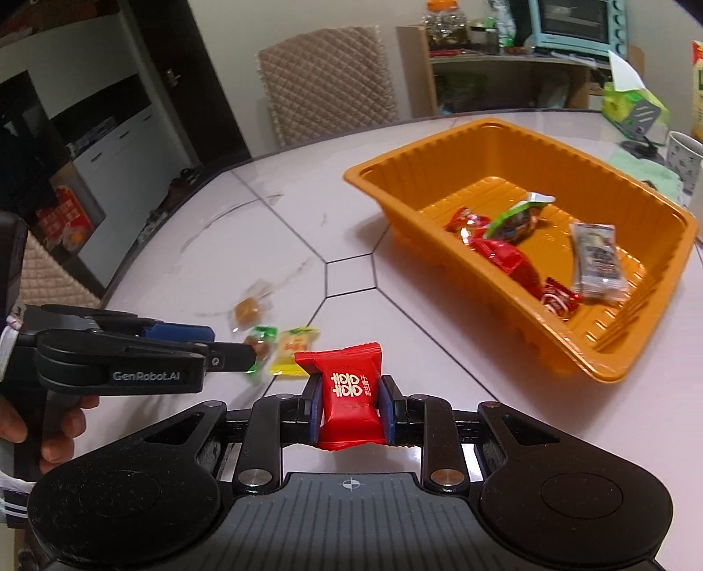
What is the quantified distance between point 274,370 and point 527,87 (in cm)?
150.5

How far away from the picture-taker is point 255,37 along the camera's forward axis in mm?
937

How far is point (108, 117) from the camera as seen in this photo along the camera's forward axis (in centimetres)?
174.0

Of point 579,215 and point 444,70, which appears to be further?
point 444,70

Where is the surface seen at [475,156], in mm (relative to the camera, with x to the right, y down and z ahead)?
(144, -170, 334)

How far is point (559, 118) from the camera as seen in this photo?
0.453m

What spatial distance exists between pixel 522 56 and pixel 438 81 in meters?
0.419

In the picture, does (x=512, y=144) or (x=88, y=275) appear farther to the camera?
(x=88, y=275)

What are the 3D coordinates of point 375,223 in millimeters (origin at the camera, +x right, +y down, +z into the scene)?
(26, -86, 342)

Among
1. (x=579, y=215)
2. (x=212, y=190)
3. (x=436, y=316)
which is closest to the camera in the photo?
(x=436, y=316)

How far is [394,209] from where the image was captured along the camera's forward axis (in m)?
0.235

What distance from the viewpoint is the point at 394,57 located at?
1.033 metres

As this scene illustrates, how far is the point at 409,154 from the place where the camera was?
300 millimetres

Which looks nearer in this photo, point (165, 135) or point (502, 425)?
point (502, 425)

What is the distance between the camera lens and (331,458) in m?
0.197

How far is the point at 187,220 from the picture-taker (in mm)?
477

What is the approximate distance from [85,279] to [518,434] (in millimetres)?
2301

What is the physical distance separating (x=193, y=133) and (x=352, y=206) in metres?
3.040

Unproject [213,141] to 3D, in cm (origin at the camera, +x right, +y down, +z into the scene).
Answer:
(-129.7, -153.3, 263.0)

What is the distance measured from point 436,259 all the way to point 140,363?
0.755 feet

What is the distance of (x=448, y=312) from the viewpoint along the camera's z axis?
0.249 metres

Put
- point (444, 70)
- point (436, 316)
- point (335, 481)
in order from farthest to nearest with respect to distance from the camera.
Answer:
point (444, 70), point (436, 316), point (335, 481)

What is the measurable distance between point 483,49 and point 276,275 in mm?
1020
